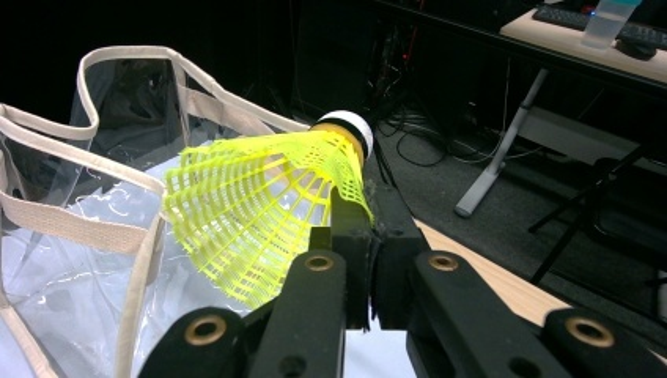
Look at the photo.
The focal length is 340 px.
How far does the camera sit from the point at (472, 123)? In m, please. 1.96 metres
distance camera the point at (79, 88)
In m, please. 0.28 metres
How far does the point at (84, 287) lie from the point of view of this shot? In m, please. 0.35 metres
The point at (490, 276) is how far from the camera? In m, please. 0.45 metres
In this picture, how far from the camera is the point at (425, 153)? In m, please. 1.76 metres
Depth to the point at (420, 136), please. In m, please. 1.87 metres
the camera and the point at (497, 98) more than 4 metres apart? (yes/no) No
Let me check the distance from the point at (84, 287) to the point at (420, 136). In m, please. 1.73 metres
